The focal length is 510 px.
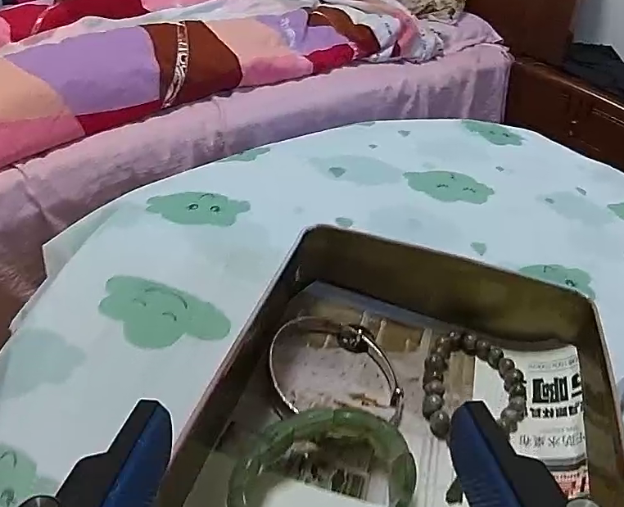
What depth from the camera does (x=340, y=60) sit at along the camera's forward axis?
1145 mm

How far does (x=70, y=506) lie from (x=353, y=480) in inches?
5.10

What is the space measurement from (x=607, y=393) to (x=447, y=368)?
0.268 ft

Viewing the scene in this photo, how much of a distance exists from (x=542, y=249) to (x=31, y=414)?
1.060ft

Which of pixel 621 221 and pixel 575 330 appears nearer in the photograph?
pixel 575 330

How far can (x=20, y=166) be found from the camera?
65.8cm

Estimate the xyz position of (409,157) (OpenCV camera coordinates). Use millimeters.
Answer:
(81, -79, 407)

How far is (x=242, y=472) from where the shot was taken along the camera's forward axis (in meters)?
0.160

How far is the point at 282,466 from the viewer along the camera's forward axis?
18.1 centimetres

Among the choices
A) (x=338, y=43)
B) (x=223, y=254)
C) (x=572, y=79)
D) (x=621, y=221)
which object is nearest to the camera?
(x=223, y=254)

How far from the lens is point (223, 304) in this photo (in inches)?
9.94

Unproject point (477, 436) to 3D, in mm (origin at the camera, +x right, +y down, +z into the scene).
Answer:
(35, 38, 97)

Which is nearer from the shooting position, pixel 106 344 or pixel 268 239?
pixel 106 344

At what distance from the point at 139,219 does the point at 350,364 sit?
16.0 cm

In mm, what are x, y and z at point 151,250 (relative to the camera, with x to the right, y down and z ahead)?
(-92, -2, 279)

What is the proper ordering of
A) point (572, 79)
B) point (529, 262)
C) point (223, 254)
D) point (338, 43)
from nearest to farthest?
point (223, 254)
point (529, 262)
point (338, 43)
point (572, 79)

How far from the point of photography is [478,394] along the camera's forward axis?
221 millimetres

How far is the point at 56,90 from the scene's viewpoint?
698 millimetres

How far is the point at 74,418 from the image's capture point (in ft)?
0.603

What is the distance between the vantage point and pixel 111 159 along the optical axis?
0.739m

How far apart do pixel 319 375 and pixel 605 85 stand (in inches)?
62.73

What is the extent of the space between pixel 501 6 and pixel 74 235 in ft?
5.635

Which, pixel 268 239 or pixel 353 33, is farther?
pixel 353 33
